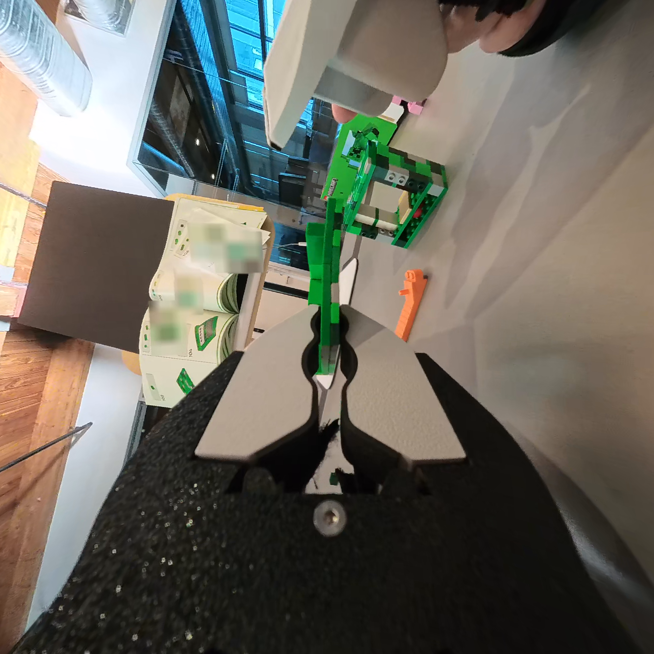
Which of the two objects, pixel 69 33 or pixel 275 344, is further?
pixel 69 33

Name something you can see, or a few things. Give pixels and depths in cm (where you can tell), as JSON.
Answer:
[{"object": "flat green lego panel", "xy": [324, 269], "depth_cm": 10.3}, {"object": "whole orange brick separator", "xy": [412, 304], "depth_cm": 20.9}, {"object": "grey table", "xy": [530, 247], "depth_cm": 12.2}, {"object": "part-built green lego box", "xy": [392, 198]}]

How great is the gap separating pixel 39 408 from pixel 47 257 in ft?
13.756

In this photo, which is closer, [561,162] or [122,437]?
[561,162]

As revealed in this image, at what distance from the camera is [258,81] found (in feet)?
14.689

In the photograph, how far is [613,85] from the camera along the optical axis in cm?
10.1

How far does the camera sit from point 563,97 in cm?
12.2

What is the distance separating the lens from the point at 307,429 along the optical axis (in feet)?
0.230

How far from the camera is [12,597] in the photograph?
129.08 inches

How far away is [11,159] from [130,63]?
1.264 m

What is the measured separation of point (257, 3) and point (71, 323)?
545.6 centimetres

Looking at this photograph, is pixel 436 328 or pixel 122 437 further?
pixel 122 437

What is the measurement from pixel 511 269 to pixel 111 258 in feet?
2.069

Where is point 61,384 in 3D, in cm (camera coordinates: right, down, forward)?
(-323.6, 69.6, 334.8)

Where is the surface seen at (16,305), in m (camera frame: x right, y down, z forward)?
(-2.453, -0.171, 2.165)

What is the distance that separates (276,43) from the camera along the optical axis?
0.094 m

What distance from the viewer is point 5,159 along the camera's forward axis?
2.230 meters

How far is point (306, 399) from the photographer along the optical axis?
0.255 feet
